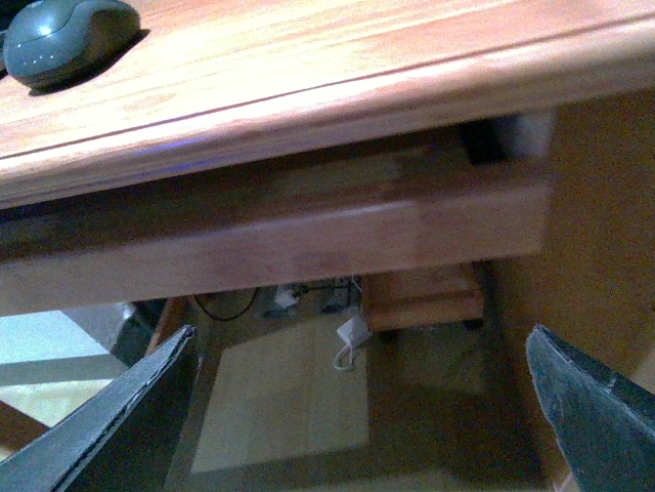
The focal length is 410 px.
Prompt: Vertically, in the tool's frame, how far is it from the tool tip's line to the mouse near (57, 40)?
1) 0.06m down
2) 0.06m up
Response: 2) 0.06m up

Prompt: Along the gripper's forward direction, how far do the fingertips have left to the mouse near (57, 40)?
1) 0.10m
2) 0.21m
Response: 2) 0.21m

